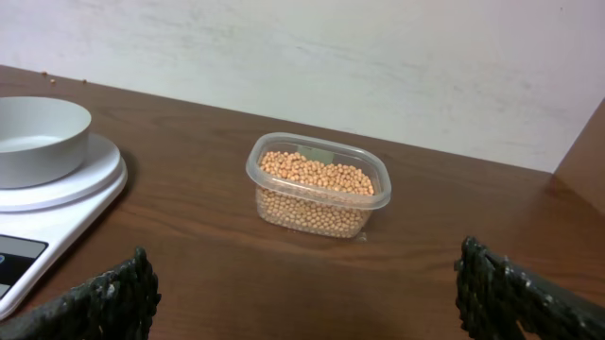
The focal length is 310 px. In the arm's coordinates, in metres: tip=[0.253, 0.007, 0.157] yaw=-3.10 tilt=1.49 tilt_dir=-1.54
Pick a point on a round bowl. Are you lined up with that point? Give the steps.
Round bowl: at (44, 123)
Going straight down, the gripper lands: below the picture
Error right in the picture: about -0.271 m
Error up in the picture: about 0.247 m
Picture right, in the arm's axes = (cos(yaw), sin(yaw)) = (cos(-3.10), sin(-3.10)) = (-0.999, -0.042)
Picture up, in the arm's axes = (-sin(yaw), cos(yaw)) = (0.042, -0.999)
Move = error right * picture right + error up * picture up = -0.271 * (-0.999, -0.042) + 0.247 * (0.042, -0.999) = (0.281, -0.235) m
Goal = tip + move = (0.253, 0.007) + (0.281, -0.235) = (0.534, -0.228) m
Distance to move = sqrt(0.281^2 + (-0.235)^2) = 0.366 m
Lined up (within 0.02 m)? 0.366 >= 0.02, so no
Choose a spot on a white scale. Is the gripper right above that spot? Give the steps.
White scale: at (49, 212)
Going straight down, the gripper lands: below the picture
Error right in the picture: about -0.211 m
Error up in the picture: about 0.156 m
Picture right, in the arm's axes = (cos(yaw), sin(yaw)) = (cos(-3.10), sin(-3.10)) = (-0.999, -0.042)
Picture up, in the arm's axes = (-sin(yaw), cos(yaw)) = (0.042, -0.999)
Move = error right * picture right + error up * picture up = -0.211 * (-0.999, -0.042) + 0.156 * (0.042, -0.999) = (0.217, -0.147) m
Goal = tip + move = (0.253, 0.007) + (0.217, -0.147) = (0.470, -0.140) m
Distance to move = sqrt(0.217^2 + (-0.147)^2) = 0.262 m
Lined up (within 0.02 m)? 0.262 >= 0.02, so no
